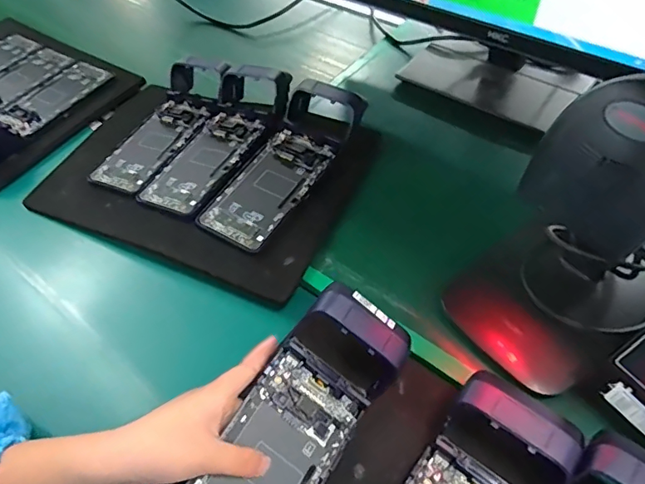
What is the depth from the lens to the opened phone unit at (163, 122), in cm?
57.7
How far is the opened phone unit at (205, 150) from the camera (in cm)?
53.2
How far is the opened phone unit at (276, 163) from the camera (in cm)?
50.4
